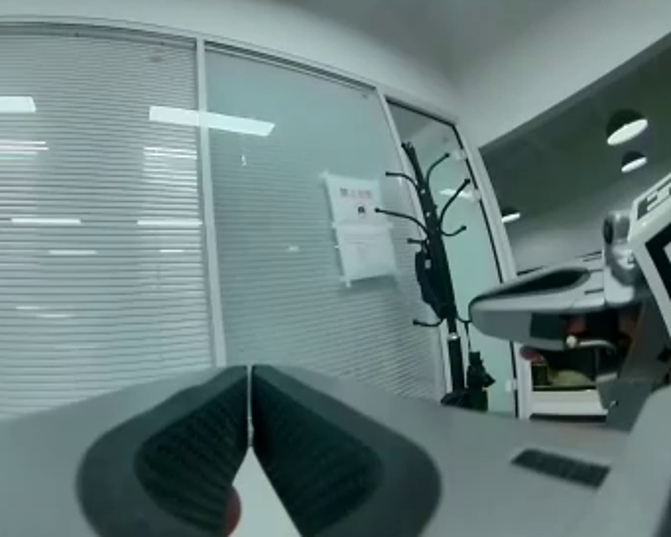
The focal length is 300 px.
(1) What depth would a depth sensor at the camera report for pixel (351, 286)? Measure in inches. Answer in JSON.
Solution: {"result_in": 47.6}
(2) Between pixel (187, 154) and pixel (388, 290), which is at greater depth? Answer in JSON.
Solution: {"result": "pixel (388, 290)"}
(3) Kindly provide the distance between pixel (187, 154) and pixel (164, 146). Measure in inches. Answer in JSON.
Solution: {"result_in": 3.4}
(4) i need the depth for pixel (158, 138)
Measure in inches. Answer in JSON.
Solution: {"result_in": 31.7}
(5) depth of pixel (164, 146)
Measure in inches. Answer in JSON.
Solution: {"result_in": 32.1}
